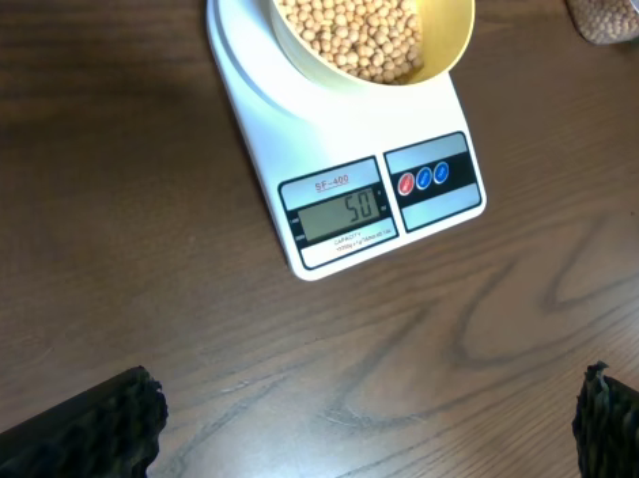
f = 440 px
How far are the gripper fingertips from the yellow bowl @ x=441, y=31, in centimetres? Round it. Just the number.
24
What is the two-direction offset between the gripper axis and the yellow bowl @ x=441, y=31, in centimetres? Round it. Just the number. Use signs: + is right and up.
(4, 7)
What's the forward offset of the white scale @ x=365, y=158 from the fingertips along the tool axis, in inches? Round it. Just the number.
8
